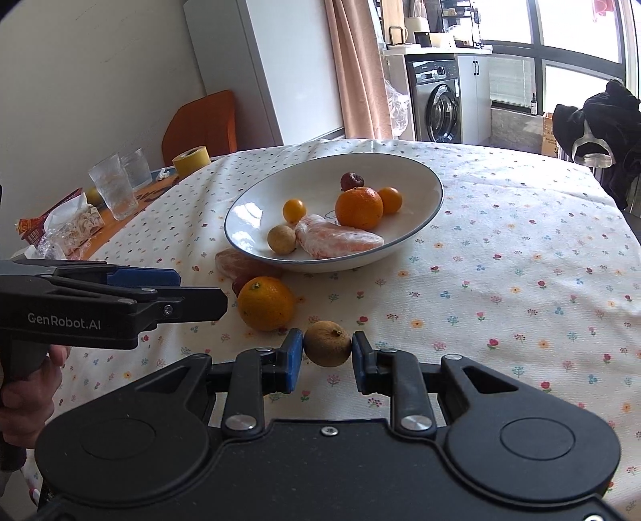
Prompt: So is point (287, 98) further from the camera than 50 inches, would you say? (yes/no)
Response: No.

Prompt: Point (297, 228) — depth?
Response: ~10.4 inches.

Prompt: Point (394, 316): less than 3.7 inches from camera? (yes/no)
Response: No.

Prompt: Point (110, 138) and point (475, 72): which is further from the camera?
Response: Point (475, 72).

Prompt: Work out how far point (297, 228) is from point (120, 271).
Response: ~6.1 inches.

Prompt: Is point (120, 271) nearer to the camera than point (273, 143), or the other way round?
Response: Point (120, 271).

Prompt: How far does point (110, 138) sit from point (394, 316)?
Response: ~55.4 inches.

